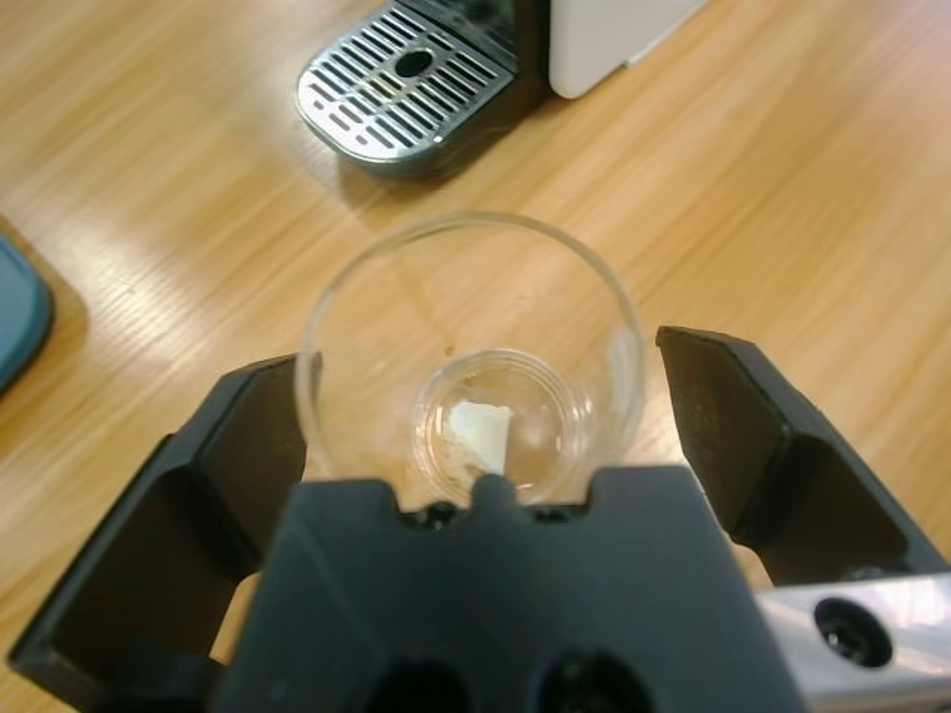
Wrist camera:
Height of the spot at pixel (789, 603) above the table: 11 centimeters.
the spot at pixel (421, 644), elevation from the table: 12 centimeters.
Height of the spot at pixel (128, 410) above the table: 0 centimeters.
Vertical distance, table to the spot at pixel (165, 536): 10 centimeters.
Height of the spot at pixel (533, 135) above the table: 0 centimeters.
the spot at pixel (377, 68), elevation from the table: 3 centimeters.
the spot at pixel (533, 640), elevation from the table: 12 centimeters.
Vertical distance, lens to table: 17 centimeters.
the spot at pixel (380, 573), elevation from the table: 12 centimeters.
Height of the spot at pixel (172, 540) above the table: 10 centimeters.
